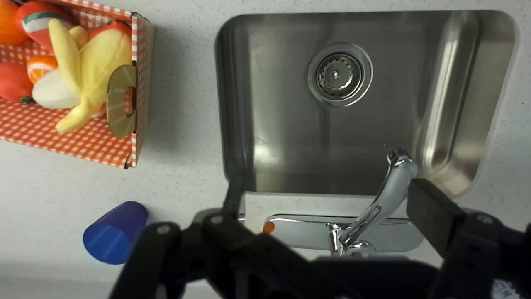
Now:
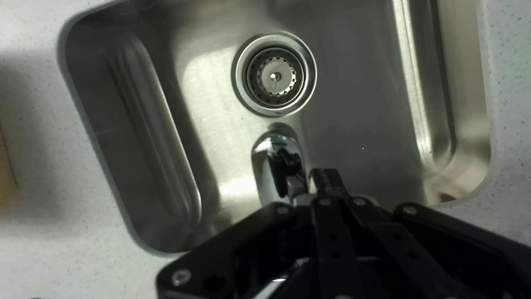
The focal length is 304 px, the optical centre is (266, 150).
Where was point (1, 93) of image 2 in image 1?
[161, 52]
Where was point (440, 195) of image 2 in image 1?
hidden
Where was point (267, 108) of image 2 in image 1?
[323, 97]
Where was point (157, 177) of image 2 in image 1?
[232, 131]
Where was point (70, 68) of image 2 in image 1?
[218, 48]
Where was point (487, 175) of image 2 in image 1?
[469, 186]
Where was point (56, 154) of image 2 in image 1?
[188, 106]
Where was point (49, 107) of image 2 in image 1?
[196, 72]
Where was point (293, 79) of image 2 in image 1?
[349, 81]
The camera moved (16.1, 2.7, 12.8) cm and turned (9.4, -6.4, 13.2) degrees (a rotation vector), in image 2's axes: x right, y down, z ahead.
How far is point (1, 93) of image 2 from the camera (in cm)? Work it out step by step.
In image 1: (161, 52)
Lens distortion: small
Corrected for the turn = (161, 52) rotated by (-9.4, 6.4, -13.2) degrees = (188, 127)
Parallax in x = 188 - 1 = 187 px
Pixels from centre = 188 - 266 = -78 px
Depth = (focal length · move right - pixels from centre · move ahead) / parallax = (304 · 16.1 - (-78) · 12.8) / 187 = (4894.4 - (-998.4)) / 187 = 5892.8 / 187 = 31.5 cm
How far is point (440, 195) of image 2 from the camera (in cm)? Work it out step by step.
In image 1: hidden, so can't triangulate
Depth by eye ≈ 36.8 cm
